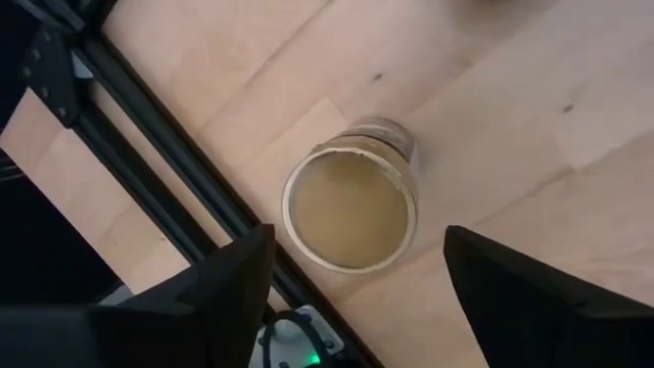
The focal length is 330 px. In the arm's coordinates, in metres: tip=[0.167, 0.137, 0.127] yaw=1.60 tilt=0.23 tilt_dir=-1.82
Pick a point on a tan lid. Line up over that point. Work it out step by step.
Tan lid: at (351, 204)
Spot straight below the gripper: (371, 210)
Gap right in the picture ≈ -0.009 m
Gap up in the picture ≈ 0.001 m
Picture right, in the arm's axes = (cos(yaw), sin(yaw)) = (cos(1.60), sin(1.60)) = (-0.029, 1.000)
Picture up, in the arm's axes = (-sin(yaw), cos(yaw)) = (-1.000, -0.029)
Move = gap right × picture right + gap up × picture up = -0.009 × (-0.029, 1.000) + 0.001 × (-1.000, -0.029) = (-0.001, -0.009) m
Goal = tip + move = (0.167, 0.137) + (-0.001, -0.009) = (0.166, 0.128) m
Distance to move = √((-0.001)² + (-0.009)²) = 0.009 m
Lined up before moving (within 0.02 m)? 0.009 < 0.02, so yes
